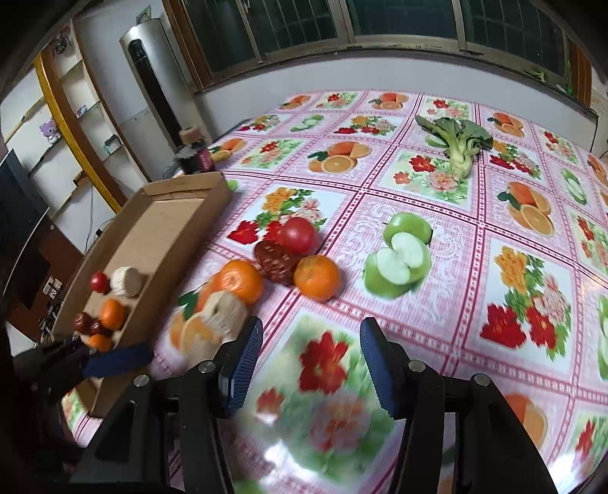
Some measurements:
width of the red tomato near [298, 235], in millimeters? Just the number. 33
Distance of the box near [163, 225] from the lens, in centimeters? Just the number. 28.2
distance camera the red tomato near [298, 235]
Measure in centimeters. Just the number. 18.2
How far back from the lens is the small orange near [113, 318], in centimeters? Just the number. 17.6
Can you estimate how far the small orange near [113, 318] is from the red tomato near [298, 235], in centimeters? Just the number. 21.2
